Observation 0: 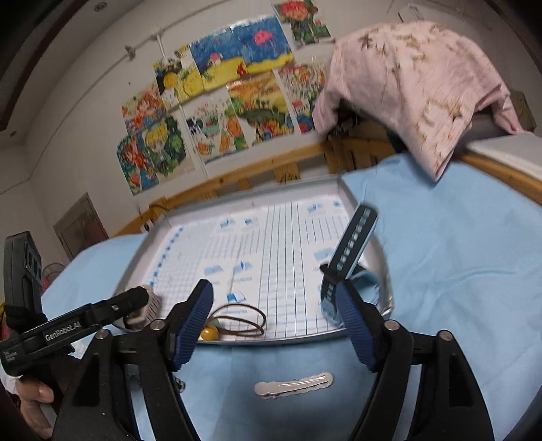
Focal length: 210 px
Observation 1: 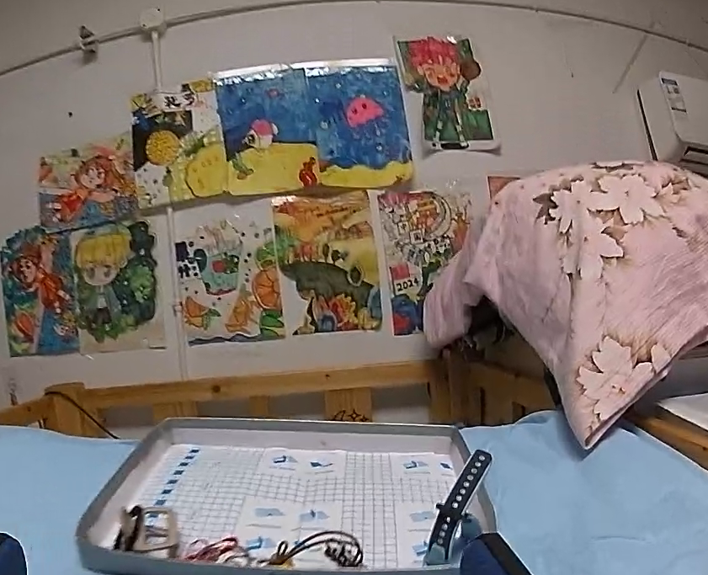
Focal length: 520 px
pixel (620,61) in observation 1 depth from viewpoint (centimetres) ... 146.0
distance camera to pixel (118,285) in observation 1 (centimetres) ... 130.8
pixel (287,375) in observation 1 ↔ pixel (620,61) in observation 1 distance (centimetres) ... 149.1
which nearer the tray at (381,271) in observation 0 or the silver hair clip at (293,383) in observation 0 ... silver hair clip
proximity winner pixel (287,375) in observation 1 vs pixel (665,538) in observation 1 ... pixel (665,538) in observation 1
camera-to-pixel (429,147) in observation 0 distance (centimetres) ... 21.8
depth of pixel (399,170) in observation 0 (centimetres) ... 29.7
